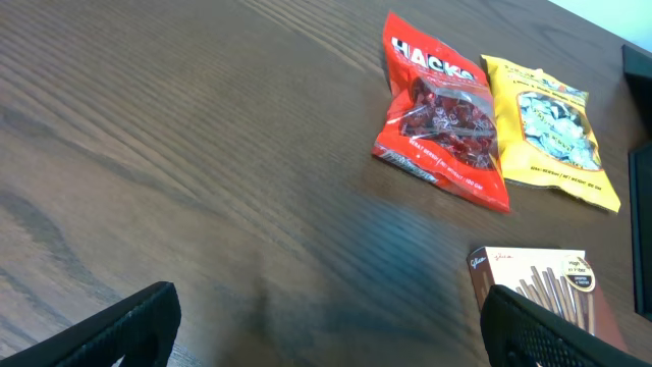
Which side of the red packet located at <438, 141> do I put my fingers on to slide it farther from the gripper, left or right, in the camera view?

Left

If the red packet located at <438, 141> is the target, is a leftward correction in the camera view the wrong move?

Yes

